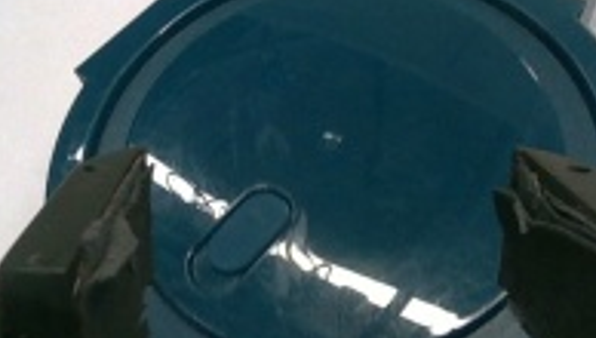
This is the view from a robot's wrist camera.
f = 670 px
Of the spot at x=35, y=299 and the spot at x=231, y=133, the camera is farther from the spot at x=231, y=133.
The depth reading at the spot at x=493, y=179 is 147 mm.
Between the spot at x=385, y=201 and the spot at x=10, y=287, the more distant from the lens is the spot at x=385, y=201.
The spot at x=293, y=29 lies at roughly 186 mm from the camera.
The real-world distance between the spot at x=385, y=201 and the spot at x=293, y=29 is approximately 63 mm.
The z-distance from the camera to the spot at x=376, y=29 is 181 mm.
